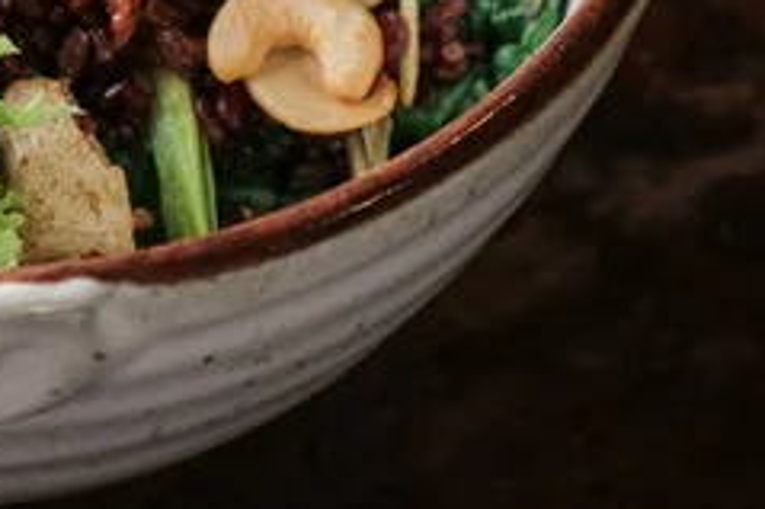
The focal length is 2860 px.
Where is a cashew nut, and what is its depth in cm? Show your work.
Location: (305, 30)
Edge pixels: (216, 14), (379, 59)
Span in the image = √((379 - 216)² + (59 - 14)²) = 169 px
Real span ≈ 2.3 cm
Distance = focal length × real span / span in the image = 2860 × 2.3 / 169 = 38.9 cm
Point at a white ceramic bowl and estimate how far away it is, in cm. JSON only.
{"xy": [30, 331], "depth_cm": 29.8}
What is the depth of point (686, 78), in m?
0.43
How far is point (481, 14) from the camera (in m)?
0.40
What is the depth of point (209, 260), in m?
0.30
